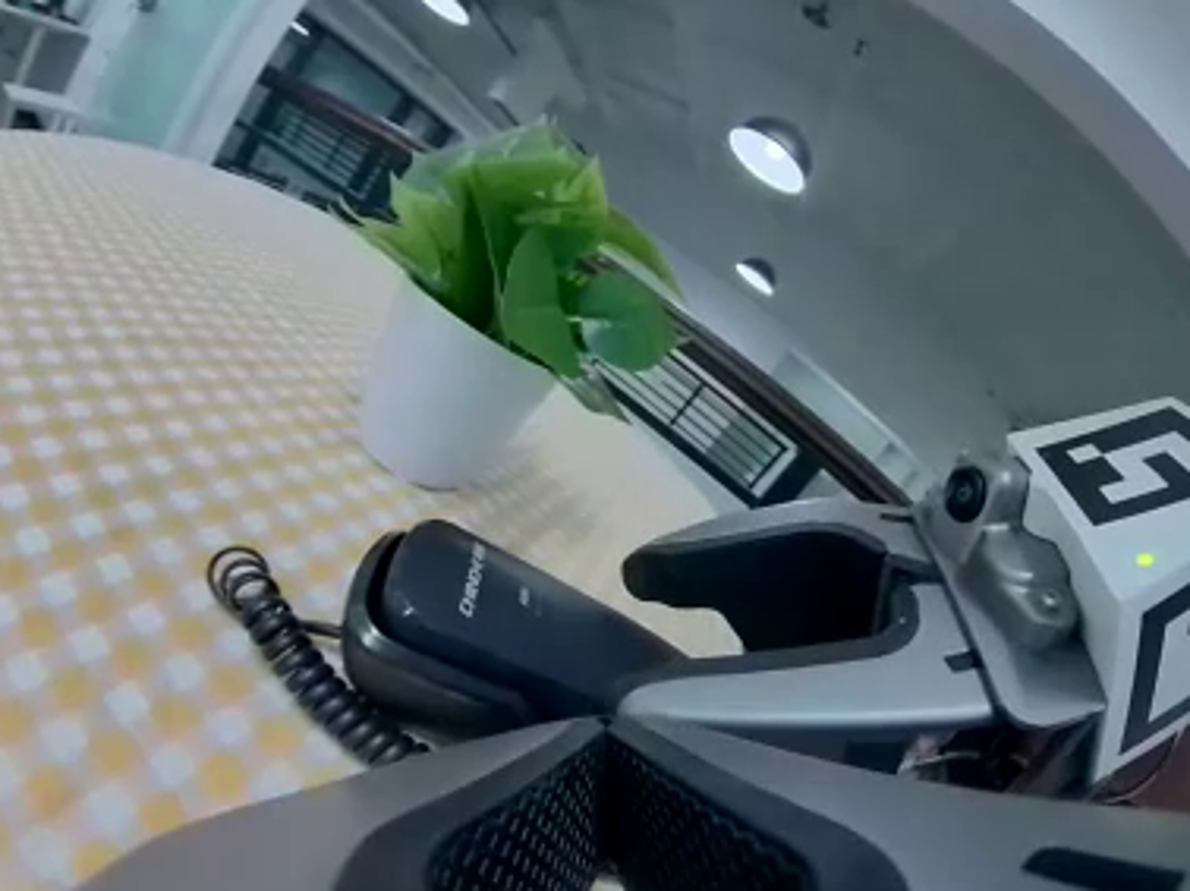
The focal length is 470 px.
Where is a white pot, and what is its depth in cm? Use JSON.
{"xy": [448, 398], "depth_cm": 22.7}
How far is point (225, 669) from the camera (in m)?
0.112
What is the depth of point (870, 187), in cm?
338.1
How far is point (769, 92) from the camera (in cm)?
313.1
